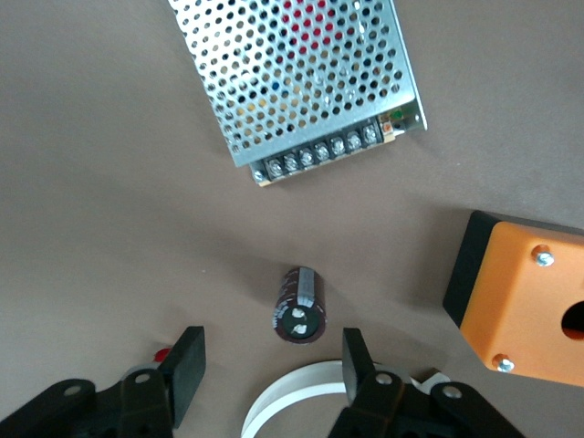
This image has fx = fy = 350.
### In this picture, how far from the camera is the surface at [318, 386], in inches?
8.8 in.

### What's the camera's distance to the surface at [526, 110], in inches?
7.9 in.

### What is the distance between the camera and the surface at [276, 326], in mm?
193 mm.

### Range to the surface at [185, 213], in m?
0.229 m.

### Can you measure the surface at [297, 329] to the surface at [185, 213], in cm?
10.3 cm.

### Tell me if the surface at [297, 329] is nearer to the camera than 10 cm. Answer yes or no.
No.

